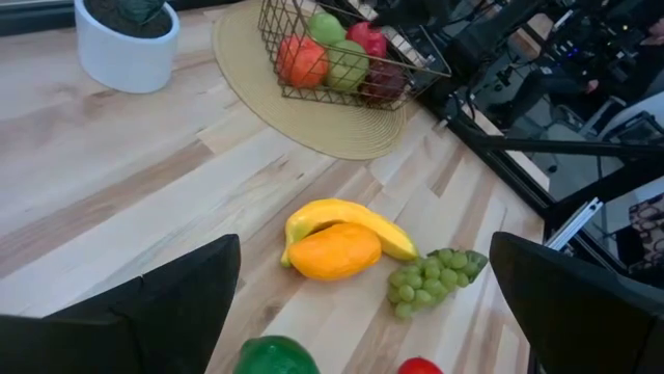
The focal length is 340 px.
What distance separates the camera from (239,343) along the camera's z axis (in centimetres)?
30.5

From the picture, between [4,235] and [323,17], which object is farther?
[323,17]

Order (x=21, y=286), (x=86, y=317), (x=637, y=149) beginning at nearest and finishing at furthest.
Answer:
(x=86, y=317) → (x=21, y=286) → (x=637, y=149)

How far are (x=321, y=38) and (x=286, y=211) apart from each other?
29.3 centimetres

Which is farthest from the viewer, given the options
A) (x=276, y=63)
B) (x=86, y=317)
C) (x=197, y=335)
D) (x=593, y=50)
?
(x=593, y=50)

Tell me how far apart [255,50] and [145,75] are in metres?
0.207

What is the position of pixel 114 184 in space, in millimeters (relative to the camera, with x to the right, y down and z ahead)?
(-214, -6, 323)

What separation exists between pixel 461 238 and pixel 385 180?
16.0cm

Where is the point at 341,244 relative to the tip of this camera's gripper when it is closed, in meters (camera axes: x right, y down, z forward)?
(-0.003, 0.039, 0.251)

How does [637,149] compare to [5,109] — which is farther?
[637,149]

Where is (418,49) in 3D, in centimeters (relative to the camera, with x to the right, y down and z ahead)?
(20.4, -34.6, 82.1)

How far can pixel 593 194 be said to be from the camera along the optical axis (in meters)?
0.657

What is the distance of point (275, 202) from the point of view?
40.6 centimetres

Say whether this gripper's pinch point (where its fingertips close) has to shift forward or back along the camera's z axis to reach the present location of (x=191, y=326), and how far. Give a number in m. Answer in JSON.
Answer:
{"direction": "back", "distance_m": 0.032}

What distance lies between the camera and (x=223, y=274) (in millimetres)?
94

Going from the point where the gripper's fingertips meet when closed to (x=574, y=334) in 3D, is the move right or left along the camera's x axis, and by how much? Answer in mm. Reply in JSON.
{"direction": "right", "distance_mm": 43}

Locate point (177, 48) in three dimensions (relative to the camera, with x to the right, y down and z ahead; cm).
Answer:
(-21.5, -19.4, 45.7)

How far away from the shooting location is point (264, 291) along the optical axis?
13.45 inches

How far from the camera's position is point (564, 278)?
0.076m

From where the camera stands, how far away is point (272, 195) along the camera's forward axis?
0.408 m

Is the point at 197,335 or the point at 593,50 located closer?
the point at 197,335

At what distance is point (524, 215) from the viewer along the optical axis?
0.699 m

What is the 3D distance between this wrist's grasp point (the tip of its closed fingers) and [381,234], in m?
0.318

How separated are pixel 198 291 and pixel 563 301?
0.086 metres

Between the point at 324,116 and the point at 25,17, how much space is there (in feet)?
1.197

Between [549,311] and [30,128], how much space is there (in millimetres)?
418

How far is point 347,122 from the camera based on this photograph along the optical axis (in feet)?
1.826
